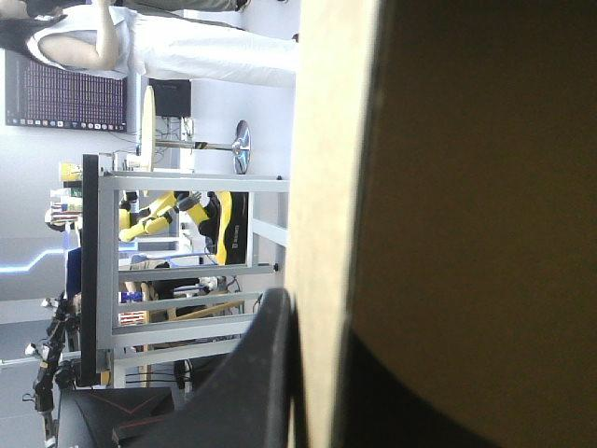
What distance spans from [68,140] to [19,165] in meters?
0.513

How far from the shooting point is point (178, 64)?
1845mm

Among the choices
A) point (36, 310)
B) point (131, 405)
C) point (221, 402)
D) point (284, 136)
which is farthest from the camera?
point (36, 310)

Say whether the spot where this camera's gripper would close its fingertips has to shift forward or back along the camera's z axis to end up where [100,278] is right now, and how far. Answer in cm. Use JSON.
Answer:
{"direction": "forward", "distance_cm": 134.1}

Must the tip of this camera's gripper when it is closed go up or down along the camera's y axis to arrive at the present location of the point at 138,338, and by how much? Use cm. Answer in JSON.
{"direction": "down", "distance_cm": 39.4}

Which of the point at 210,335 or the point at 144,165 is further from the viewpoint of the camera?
the point at 144,165

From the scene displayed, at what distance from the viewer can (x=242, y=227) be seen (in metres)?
2.928

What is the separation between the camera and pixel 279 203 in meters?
2.554

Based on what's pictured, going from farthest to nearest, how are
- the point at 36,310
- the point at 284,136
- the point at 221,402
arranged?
the point at 36,310 > the point at 284,136 > the point at 221,402

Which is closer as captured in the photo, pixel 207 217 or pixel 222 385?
pixel 222 385

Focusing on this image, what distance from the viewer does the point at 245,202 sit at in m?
2.922

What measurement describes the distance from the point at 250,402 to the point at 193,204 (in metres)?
3.181

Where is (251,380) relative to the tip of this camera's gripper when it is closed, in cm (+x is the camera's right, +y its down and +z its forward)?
(-0.9, -0.2, -4.4)

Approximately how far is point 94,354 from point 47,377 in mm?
259

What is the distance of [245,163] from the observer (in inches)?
125.06

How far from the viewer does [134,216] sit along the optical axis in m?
3.386

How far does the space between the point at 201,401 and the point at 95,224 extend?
1.529m

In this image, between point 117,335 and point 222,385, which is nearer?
point 222,385

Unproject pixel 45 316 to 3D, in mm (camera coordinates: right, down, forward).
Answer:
(-2310, 1074, 4319)

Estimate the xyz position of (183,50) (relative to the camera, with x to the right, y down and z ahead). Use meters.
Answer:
(-0.435, -0.587, 1.811)

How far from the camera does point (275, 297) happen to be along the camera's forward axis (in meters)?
0.109

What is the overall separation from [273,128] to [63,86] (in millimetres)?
3051

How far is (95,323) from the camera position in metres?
1.416

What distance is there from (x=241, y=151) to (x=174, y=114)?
148.4cm

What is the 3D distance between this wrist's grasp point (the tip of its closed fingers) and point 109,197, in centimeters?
153.9

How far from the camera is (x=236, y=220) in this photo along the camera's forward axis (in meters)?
2.912

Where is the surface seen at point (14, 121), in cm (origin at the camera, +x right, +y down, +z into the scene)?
(-270.4, -76.6, 450.0)
